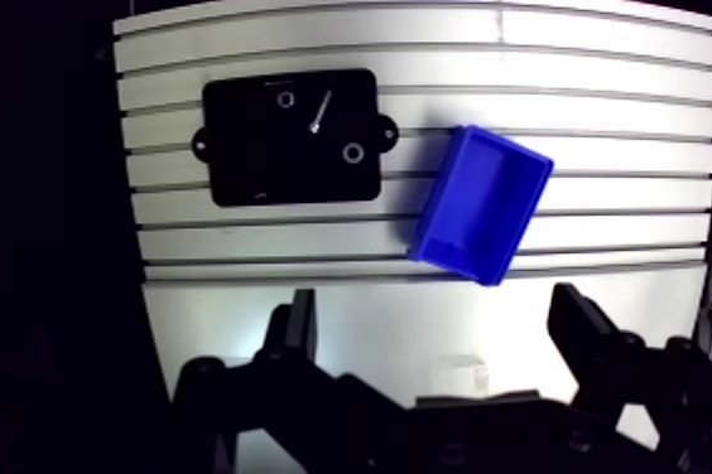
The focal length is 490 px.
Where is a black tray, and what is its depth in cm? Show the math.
Pixel: (246, 170)
Edge pixels: (192, 144), (398, 132)
Span in pixels = sqrt((398 - 192)**2 + (144 - 132)**2) = 206 px
Real span ~ 24.1 cm
Depth = focal length * real span / span in pixels = 490 * 24.1 / 206 = 57.3 cm
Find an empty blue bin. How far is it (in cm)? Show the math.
Pixel: (479, 202)
Edge pixels: (432, 188), (528, 224)
Span in pixels = sqrt((528 - 432)**2 + (224 - 188)**2) = 103 px
Real span ~ 11.3 cm
Depth = focal length * real span / span in pixels = 490 * 11.3 / 103 = 53.8 cm
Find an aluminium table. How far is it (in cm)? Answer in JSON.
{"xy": [638, 125], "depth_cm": 51.9}
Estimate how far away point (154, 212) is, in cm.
58.8
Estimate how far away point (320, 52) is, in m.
0.523
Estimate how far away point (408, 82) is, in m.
0.525
